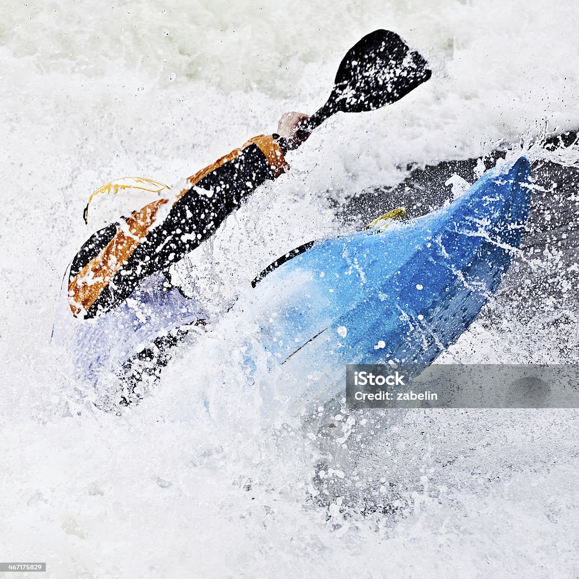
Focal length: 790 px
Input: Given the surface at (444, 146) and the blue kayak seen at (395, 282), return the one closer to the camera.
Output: The blue kayak seen at (395, 282).
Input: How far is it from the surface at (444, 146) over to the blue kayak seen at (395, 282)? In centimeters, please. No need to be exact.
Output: 74 cm.
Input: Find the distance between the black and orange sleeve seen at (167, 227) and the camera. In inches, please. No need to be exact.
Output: 70 in.
